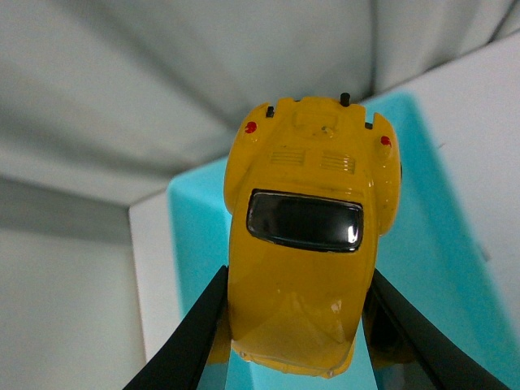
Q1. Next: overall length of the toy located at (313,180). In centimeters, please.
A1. 7.5 centimeters

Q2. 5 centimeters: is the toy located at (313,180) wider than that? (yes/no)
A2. no

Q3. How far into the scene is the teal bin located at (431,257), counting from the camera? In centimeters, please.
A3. 29.6 centimeters

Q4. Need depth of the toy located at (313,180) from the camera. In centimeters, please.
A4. 7.7 centimeters

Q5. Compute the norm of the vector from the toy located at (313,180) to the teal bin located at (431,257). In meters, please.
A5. 0.268 meters

